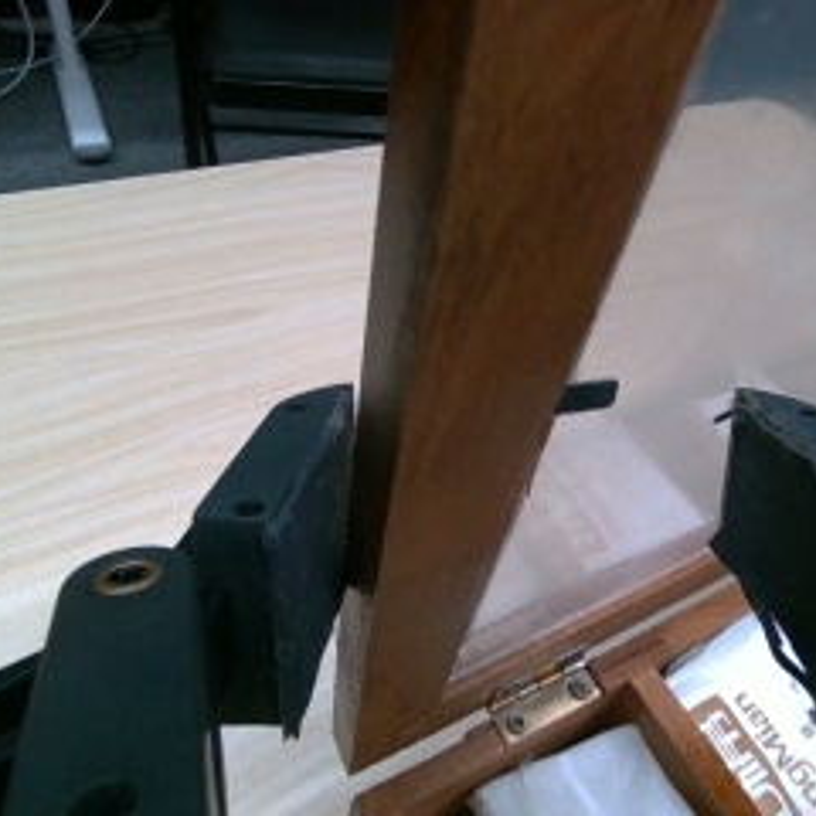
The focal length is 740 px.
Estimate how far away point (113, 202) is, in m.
0.336
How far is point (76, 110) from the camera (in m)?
1.448
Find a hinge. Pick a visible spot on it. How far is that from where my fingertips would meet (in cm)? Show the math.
Where the fingertips would meet: at (545, 457), depth ≈ 11.4 cm
Hinge: at (535, 702), depth ≈ 15.5 cm
Ahead = object depth - fingertip depth = 15.5 - 11.4 = 4.1 cm
Right of the fingertips ≈ 0.1 cm
Down from the fingertips ≈ 5.4 cm
Straight-line distance = √(ahead² + right² + down²) = √(4.1² + 0.1² + 5.4²) = 6.8 cm
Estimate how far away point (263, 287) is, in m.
0.312
